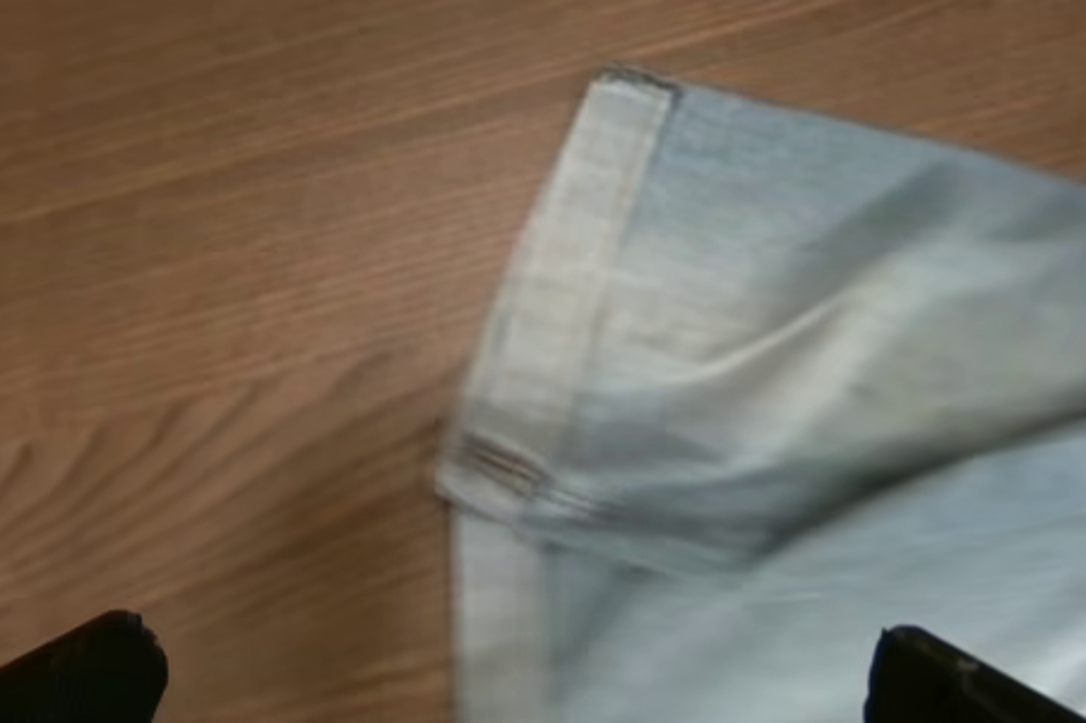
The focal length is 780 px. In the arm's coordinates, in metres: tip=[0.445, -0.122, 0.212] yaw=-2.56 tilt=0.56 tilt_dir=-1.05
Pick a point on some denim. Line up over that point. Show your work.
Denim: pixel (839, 416)
Where the gripper would land: (487, 521)
Error right in the image ~ 0.144 m
Error up in the image ~ 0.044 m
Image right, in the arm's axes = (cos(yaw), sin(yaw)) = (cos(-2.56), sin(-2.56)) = (-0.836, -0.549)
Image up, in the arm's axes = (-sin(yaw), cos(yaw)) = (0.549, -0.836)
Move = error right * image right + error up * image up = 0.144 * (-0.836, -0.549) + 0.044 * (0.549, -0.836) = (-0.096, -0.116) m
Goal = tip + move = (0.445, -0.122) + (-0.096, -0.116) = (0.349, -0.238) m
Distance to move = sqrt((-0.096)**2 + (-0.116)**2) = 0.151 m
Lined up before moving (within 0.02 m)? 0.151 >= 0.02, so no
